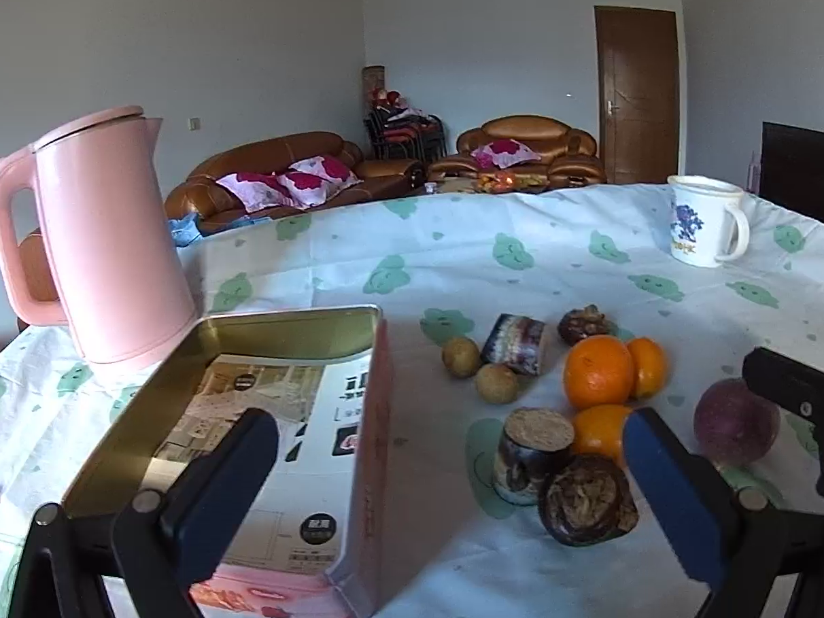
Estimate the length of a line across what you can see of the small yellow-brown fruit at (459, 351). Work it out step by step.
True size ~ 2.8 cm
Edges: (458, 336), (463, 377)
Size in pixels = sqrt((463 - 458)**2 + (377 - 336)**2) = 41 px
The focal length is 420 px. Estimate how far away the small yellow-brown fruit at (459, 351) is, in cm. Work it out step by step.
Depth = focal length * true size / size in pixels = 420 * 2.8 / 41 = 28.7 cm
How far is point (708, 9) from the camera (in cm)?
244.8
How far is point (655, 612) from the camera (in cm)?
11.6
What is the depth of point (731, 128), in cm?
254.7
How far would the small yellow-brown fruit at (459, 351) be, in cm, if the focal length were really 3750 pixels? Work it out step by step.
Depth = focal length * true size / size in pixels = 3750 * 2.8 / 41 = 256.1 cm
